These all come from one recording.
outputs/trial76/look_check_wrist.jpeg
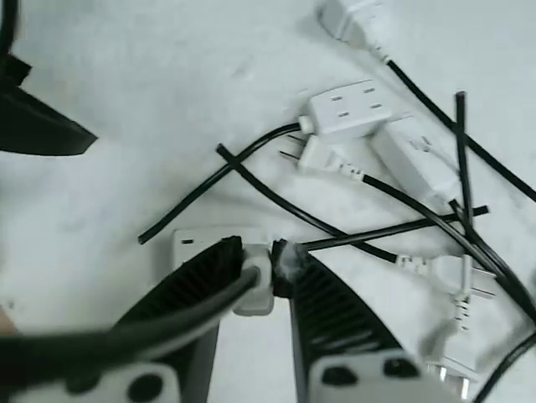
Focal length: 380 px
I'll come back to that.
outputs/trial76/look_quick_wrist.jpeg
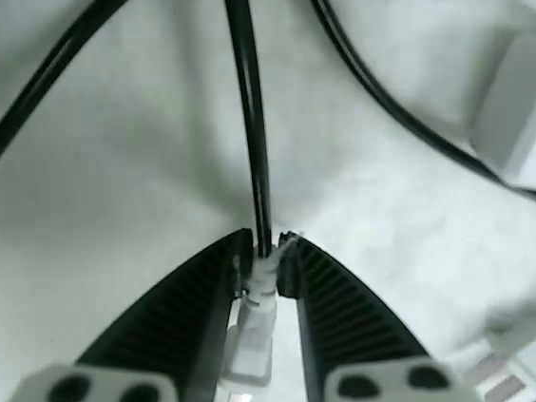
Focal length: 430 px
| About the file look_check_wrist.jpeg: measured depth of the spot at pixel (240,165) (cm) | 23.4 |
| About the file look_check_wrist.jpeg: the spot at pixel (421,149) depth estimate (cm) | 22.7 |
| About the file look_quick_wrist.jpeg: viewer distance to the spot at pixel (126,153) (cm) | 11.7 |
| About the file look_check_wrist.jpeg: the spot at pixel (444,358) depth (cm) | 20.1 |
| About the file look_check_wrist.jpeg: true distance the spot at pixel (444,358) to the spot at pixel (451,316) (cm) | 2.3 |
